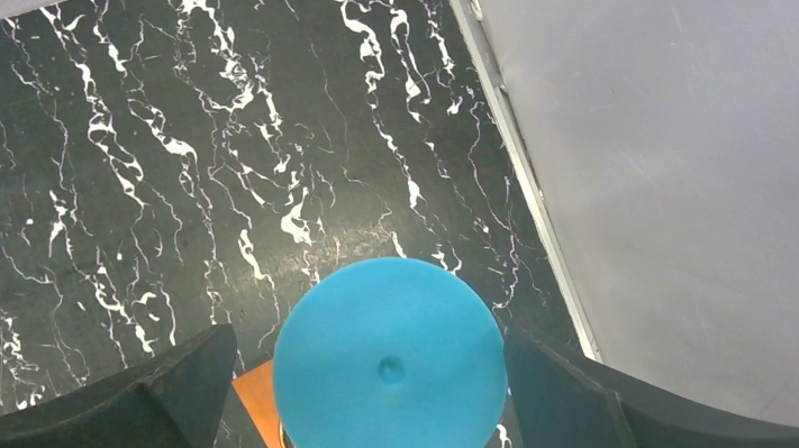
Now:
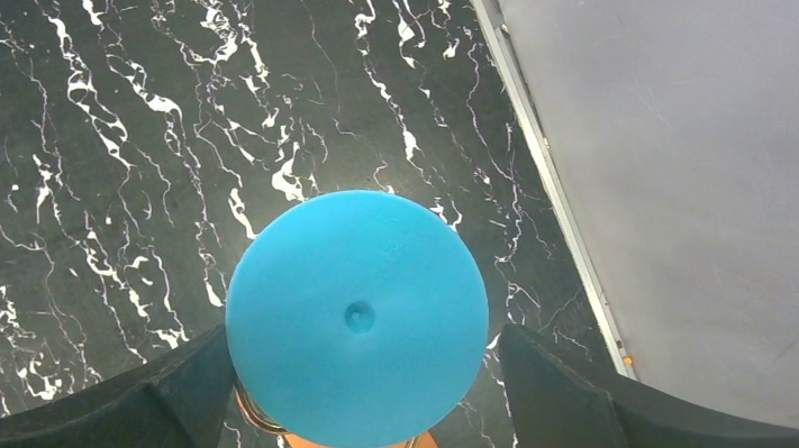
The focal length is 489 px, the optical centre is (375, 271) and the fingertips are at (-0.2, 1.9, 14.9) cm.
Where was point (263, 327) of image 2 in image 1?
[305, 375]
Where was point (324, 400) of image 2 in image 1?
[357, 445]
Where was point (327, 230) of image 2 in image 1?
[364, 291]
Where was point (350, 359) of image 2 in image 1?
[381, 409]
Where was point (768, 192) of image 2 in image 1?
[750, 254]
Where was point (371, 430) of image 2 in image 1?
out of view
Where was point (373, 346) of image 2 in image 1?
[403, 396]
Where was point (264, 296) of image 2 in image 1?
[306, 348]
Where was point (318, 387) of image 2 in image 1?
[352, 433]
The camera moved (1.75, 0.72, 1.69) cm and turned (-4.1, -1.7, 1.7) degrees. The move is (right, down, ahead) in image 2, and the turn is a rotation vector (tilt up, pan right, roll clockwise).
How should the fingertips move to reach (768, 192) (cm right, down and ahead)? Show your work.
Match in image 1: (750, 254)
Lens distortion: small, but the point shifts too little to triangulate reliably
Depth ≈ 27.3 cm
Right of the camera ≈ 22.3 cm
Down from the camera ≈ -4.5 cm
Offset = (right, down, depth) − fingertips = (22.3, -4.5, 27.3) − (-0.2, 1.9, 14.9) = (22.5, -6.4, 12.4) cm
Is that point where the fingertips would close? no
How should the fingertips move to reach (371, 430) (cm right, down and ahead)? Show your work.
Match in image 1: out of view, so can't triangulate
Depth ≈ 13.7 cm
Right of the camera = (x − centre x) × depth / focal length = (371 − 375) × 13.7 / 489 = -0.1 cm
Down from the camera = (y − centre y) × depth / focal length = (430 − 271) × 13.7 / 489 = 4.5 cm
Offset = (right, down, depth) − fingertips = (-0.1, 4.5, 13.7) − (-0.2, 1.9, 14.9) = (0.1, 2.6, -1.2) cm
Is that point where the fingertips would close? maybe
